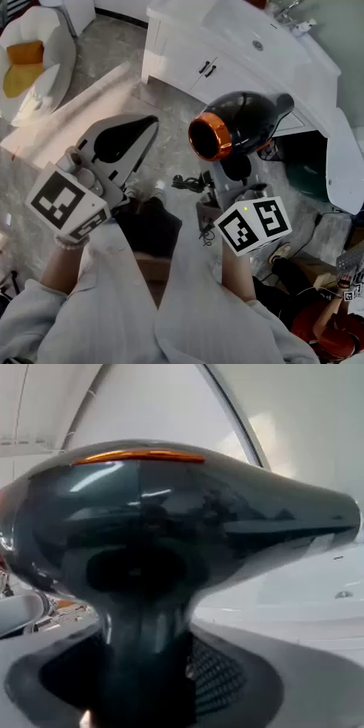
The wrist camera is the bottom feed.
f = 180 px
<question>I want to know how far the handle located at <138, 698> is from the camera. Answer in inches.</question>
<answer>3.0 in</answer>
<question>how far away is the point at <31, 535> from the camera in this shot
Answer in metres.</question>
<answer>0.055 m</answer>
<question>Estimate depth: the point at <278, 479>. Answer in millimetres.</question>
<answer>87 mm</answer>
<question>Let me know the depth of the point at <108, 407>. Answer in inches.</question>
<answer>56.7 in</answer>
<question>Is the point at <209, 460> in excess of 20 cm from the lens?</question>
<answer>no</answer>
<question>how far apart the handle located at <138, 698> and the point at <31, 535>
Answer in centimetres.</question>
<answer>9.7 cm</answer>
